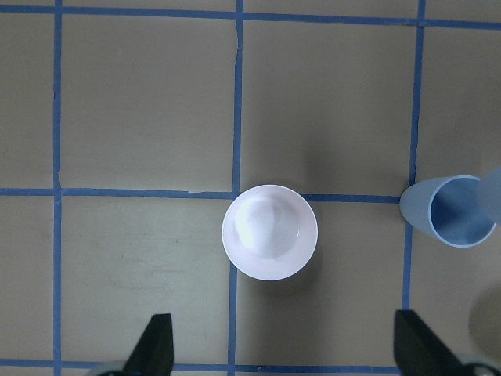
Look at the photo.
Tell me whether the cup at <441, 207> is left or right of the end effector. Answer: right
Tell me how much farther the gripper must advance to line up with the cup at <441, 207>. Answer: 327 mm
